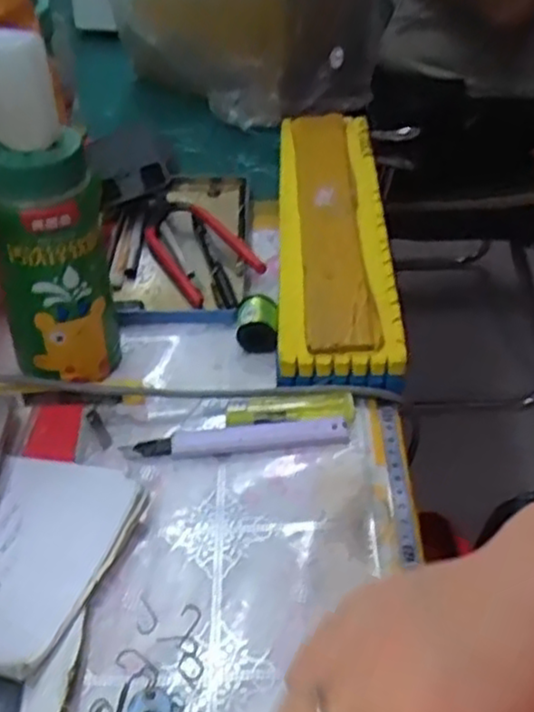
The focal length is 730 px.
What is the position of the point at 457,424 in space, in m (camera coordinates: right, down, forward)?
(0.443, 0.159, 1.675)

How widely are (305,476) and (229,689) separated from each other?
4.99 inches

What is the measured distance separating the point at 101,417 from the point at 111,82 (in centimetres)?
52.8

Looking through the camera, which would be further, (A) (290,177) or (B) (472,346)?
(B) (472,346)

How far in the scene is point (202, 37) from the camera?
675 millimetres

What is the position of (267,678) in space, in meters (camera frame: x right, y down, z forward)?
(0.000, 0.146, 0.320)

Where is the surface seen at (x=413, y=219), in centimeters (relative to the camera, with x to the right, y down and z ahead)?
(23.0, -21.4, 114.9)

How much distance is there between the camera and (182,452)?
1.378 feet

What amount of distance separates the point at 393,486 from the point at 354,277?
0.503 feet

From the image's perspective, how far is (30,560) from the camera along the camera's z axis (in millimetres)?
362

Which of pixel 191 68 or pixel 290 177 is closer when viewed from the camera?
pixel 290 177

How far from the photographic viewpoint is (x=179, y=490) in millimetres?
406

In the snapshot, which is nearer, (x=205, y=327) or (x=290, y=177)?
(x=205, y=327)

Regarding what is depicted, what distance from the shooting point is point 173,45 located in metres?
0.70

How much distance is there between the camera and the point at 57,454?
42.3 centimetres

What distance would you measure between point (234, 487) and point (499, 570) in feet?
0.62

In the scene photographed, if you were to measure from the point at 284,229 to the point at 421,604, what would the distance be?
38.4 centimetres

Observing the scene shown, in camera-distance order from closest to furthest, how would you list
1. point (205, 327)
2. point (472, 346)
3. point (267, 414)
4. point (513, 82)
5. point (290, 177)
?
point (267, 414) → point (205, 327) → point (290, 177) → point (513, 82) → point (472, 346)

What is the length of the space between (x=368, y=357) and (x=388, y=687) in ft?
0.84

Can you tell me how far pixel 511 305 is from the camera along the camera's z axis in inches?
64.89

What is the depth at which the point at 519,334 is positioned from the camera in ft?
5.65

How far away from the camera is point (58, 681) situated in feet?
1.02

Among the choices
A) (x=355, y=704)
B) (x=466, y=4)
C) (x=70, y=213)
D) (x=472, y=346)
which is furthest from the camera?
(x=472, y=346)
